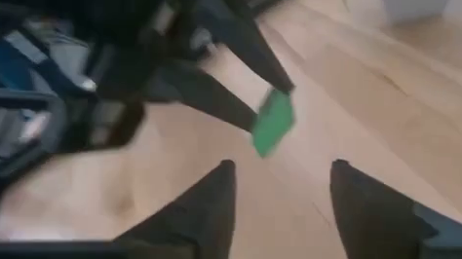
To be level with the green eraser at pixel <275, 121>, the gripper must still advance 25 mm.
